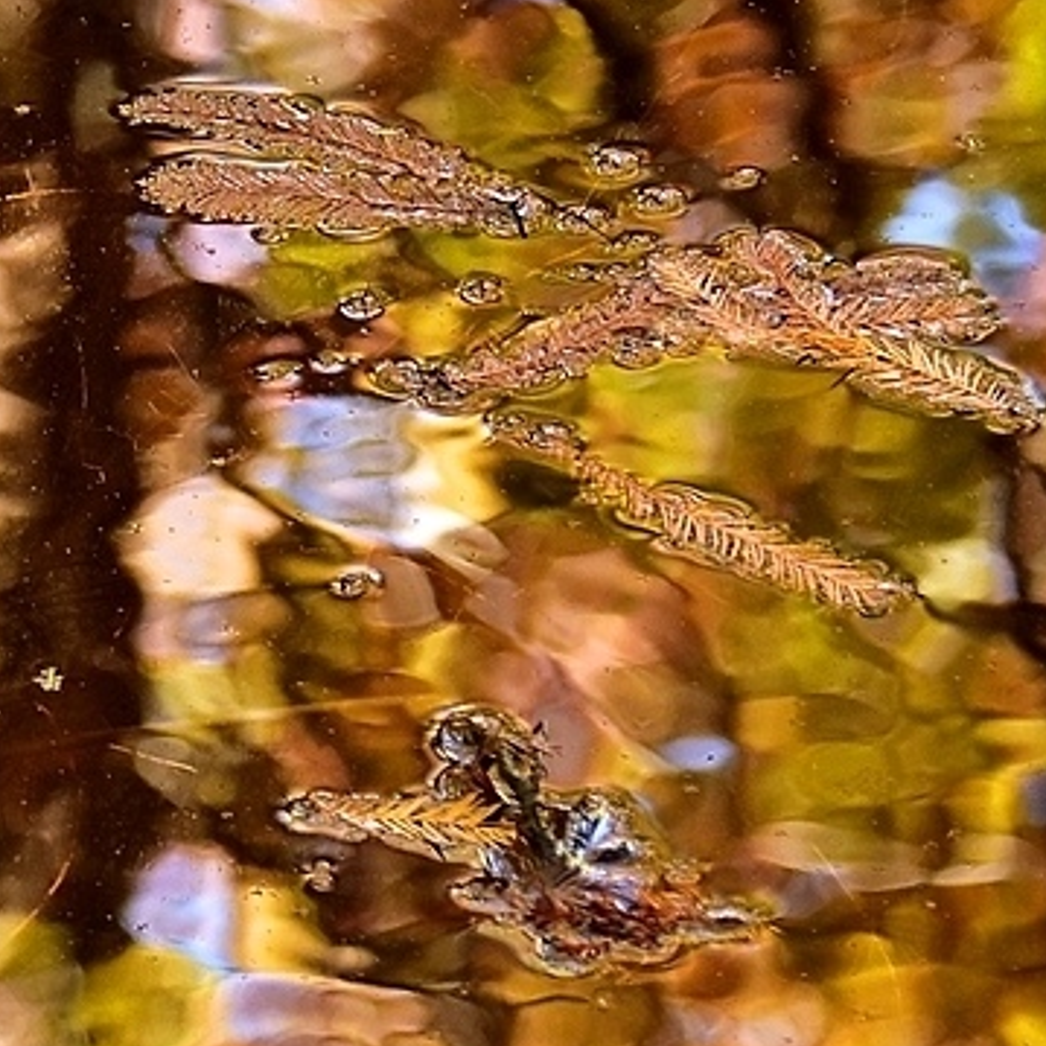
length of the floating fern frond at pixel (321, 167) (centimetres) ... 9.3
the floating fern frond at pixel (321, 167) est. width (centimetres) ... 2.5
